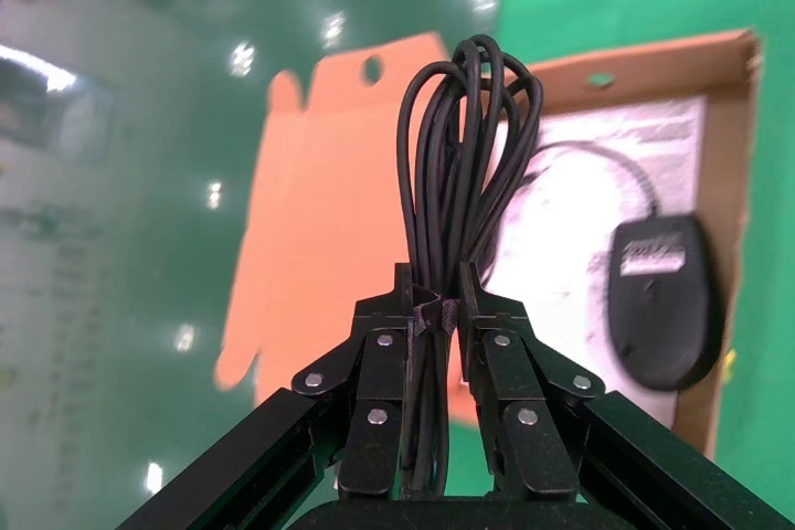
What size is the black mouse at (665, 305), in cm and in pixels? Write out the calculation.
True span ≈ 9.9 cm
Opposite edges: (660, 216), (670, 390)
Apparent span = √((670 − 660)² + (390 − 216)²) = 174 px
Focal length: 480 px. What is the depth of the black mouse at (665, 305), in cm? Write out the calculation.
Distance from the camera = focal length × true span ÷ apparent span = 480 × 9.9 ÷ 174 = 27.3 cm
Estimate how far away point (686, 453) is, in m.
0.088
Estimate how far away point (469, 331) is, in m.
0.133
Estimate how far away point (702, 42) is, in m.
0.244
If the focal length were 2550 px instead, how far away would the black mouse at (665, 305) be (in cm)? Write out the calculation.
Distance from the camera = focal length × true span ÷ apparent span = 2550 × 9.9 ÷ 174 = 145.1 cm
